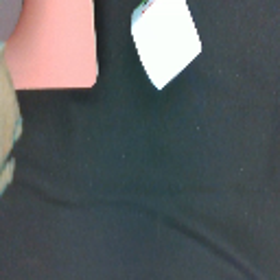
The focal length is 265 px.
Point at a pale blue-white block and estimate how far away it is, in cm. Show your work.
Pixel: (167, 40)
Edges: (138, 49), (194, 29)
Apparent size = √((194 − 138)² + (49 − 29)²) = 59 px
Actual size ≈ 4.9 cm
Distance = focal length × actual size / apparent size = 265 × 4.9 / 59 = 22.0 cm
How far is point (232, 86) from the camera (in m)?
0.297
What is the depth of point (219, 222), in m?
0.353
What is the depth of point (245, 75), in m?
0.294
